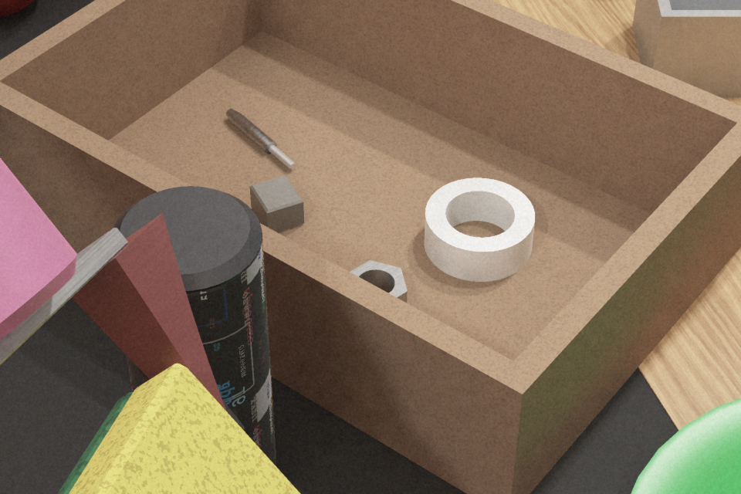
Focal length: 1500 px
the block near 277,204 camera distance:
701 millimetres
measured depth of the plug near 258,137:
752 millimetres
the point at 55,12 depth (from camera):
846 millimetres
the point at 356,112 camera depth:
777 millimetres
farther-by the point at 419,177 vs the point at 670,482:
148 millimetres
